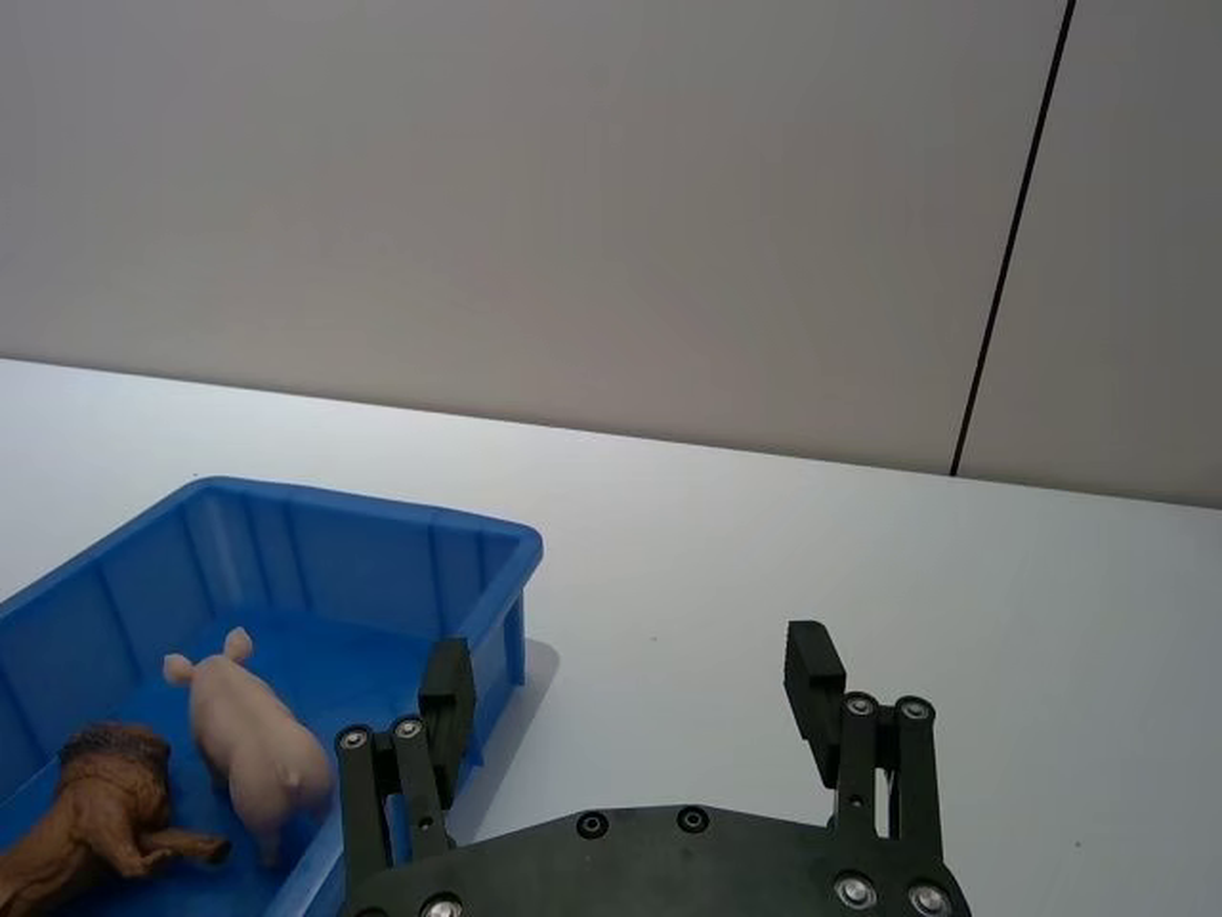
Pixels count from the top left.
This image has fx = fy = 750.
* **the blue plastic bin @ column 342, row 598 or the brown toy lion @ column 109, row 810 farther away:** the blue plastic bin
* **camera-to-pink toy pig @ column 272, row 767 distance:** 24 cm
